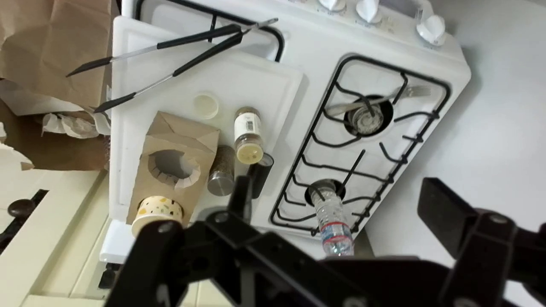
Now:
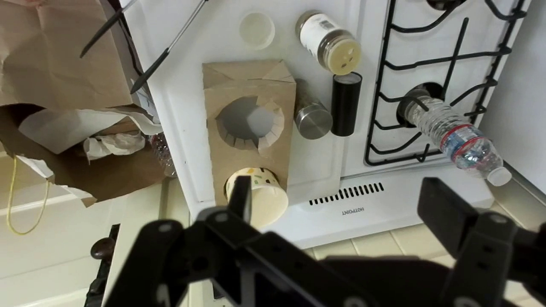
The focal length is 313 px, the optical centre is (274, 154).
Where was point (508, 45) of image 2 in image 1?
[394, 178]
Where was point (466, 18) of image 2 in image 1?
[364, 150]
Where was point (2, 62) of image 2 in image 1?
[4, 39]
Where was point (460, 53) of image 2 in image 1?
[355, 170]
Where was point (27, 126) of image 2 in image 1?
[2, 84]
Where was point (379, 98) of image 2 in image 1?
[292, 178]
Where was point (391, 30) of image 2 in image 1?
[311, 136]
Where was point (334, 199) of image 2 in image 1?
hidden
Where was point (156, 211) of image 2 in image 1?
[84, 194]
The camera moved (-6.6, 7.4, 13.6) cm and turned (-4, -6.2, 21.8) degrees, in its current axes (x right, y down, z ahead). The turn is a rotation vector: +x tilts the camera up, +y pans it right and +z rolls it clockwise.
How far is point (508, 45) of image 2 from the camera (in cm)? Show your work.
In image 1: (394, 178)
Lens distortion: small
Corrected for the turn = (394, 178) rotated by (4, 6.2, -21.8) degrees = (430, 102)
Parallax in x = 430 - 508 = -78 px
Pixels from centre = 430 - 274 = 156 px
Depth = (focal length × move right - pixels from centre × move ahead) / parallax = (313 × (-6.6) - 156 × 13.6) / (-78) = (-2065.8 - 2121.6) / (-78) = -4187.4 / (-78) = 53.7 cm
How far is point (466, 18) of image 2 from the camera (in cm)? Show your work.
In image 1: (364, 150)
Lens distortion: small
Corrected for the turn = (364, 150) rotated by (4, 6.2, -21.8) degrees = (389, 87)
Parallax in x = 389 - 466 = -77 px
Pixels from centre = 389 - 274 = 115 px
Depth = (focal length × move right - pixels from centre × move ahead) / parallax = (313 × (-6.6) - 115 × 13.6) / (-77) = (-2065.8 - 1564) / (-77) = -3629.8 / (-77) = 47.1 cm
